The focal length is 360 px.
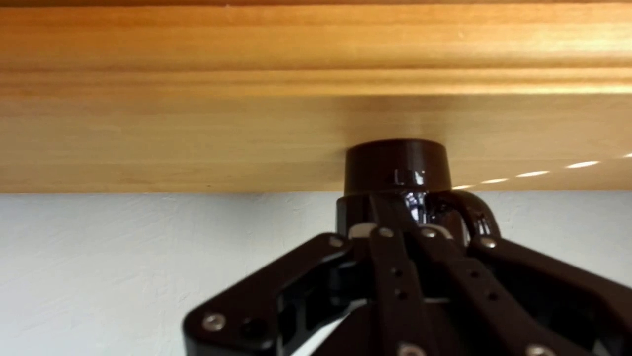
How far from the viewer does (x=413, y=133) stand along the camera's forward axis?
7.18 inches

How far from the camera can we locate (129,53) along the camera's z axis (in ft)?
0.417

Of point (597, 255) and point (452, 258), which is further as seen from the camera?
point (597, 255)

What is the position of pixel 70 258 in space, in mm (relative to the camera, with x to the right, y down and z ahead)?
(-256, 81, 374)

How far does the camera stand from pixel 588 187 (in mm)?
343

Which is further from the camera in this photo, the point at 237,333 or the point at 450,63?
the point at 450,63

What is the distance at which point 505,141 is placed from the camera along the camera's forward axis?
19.8cm

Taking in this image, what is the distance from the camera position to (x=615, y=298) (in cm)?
9.4

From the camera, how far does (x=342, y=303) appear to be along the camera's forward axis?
0.123 metres

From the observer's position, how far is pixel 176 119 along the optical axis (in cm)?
16.1

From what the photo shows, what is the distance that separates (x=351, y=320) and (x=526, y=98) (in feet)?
0.366

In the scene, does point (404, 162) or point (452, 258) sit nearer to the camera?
point (452, 258)

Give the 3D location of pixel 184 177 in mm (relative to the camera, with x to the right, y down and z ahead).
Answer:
(-105, -2, 286)

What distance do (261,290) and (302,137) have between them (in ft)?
0.351

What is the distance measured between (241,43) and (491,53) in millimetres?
88

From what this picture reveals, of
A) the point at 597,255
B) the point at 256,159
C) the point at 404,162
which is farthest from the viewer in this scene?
the point at 597,255

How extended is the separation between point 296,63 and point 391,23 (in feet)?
0.121

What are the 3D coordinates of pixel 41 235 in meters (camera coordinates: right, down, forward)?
(-0.290, 0.058, 0.379)

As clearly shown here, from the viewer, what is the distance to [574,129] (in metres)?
0.178

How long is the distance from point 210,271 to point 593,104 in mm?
336

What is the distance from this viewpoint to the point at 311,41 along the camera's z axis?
4.99 inches

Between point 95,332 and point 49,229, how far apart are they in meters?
0.117

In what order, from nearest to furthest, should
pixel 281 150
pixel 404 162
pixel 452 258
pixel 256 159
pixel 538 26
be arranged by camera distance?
pixel 452 258 → pixel 538 26 → pixel 404 162 → pixel 281 150 → pixel 256 159
